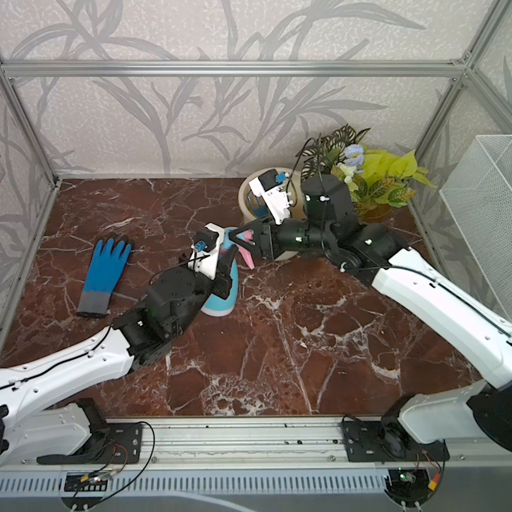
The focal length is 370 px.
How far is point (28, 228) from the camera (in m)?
1.148
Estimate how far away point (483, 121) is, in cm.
94.0
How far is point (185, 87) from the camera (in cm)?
103.0
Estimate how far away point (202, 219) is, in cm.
113.3
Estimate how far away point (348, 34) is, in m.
0.924
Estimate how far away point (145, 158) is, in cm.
121.7
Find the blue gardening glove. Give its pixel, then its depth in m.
(108, 262), 1.009 m
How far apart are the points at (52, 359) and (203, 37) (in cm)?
78.1
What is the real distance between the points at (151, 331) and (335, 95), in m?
0.819
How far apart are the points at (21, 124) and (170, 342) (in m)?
0.820
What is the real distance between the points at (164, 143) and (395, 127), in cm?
71.1
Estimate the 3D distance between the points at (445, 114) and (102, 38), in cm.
95.2
